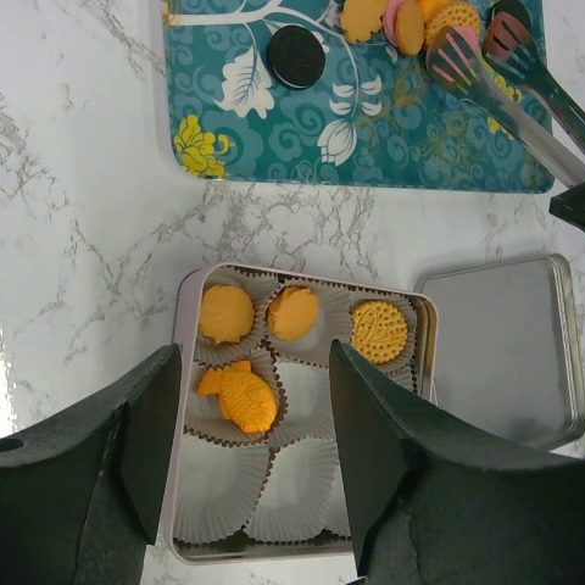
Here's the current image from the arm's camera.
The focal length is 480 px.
Is the lid at column 510, row 365 closest to the right or left edge of the photo?
(a) right (b) left
Answer:
(a)
Measuring sideways from the lid at column 510, row 365, which edge of the frame, left or right, could a ruler reach in the shortest distance?
(a) right (b) left
Answer:
(a)
